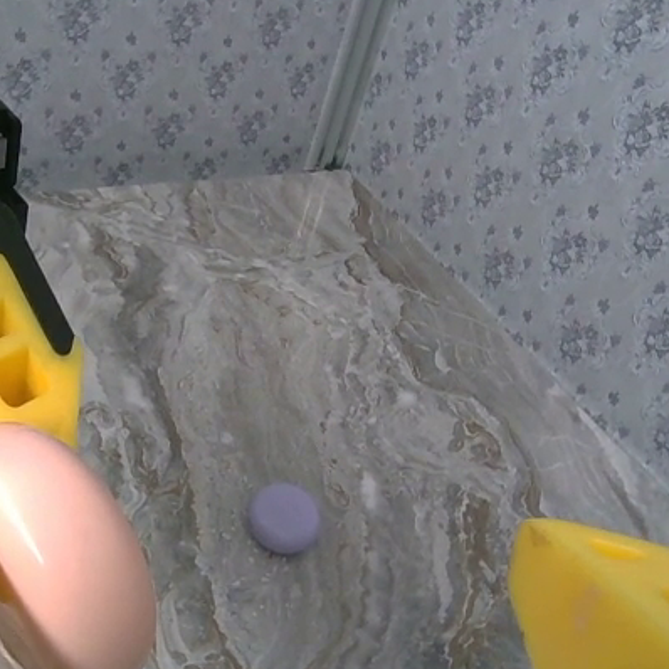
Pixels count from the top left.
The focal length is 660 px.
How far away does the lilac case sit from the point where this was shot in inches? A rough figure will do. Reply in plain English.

Depth: 17 inches.

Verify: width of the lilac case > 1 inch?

yes

